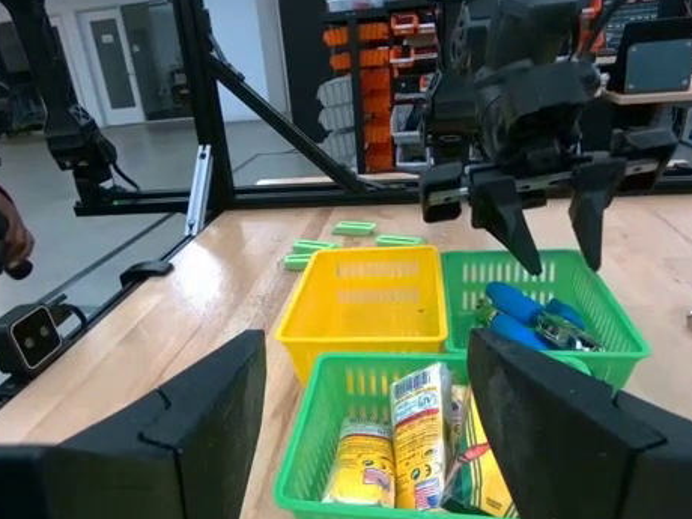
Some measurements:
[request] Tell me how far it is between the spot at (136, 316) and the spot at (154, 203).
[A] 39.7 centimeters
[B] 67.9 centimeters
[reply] [A] 39.7 centimeters
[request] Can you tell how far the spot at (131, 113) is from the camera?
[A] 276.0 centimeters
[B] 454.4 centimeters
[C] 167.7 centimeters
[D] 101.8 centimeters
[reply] [B] 454.4 centimeters
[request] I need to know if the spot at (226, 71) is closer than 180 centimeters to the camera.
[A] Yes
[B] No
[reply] [A] Yes
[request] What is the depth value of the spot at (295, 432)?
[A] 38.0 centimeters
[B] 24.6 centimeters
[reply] [B] 24.6 centimeters
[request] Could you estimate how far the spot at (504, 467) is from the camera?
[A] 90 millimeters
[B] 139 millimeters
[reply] [A] 90 millimeters
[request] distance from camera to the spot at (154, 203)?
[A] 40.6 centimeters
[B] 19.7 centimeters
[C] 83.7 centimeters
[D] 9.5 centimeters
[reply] [C] 83.7 centimeters
